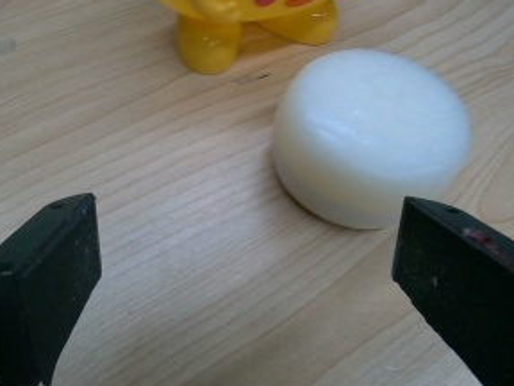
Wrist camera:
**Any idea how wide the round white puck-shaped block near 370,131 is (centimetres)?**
about 6.3 cm

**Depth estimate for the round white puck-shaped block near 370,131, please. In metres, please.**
about 0.124 m

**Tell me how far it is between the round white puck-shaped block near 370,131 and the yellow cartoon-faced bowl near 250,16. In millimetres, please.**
about 74 mm

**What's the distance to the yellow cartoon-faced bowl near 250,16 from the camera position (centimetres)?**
about 16.1 cm

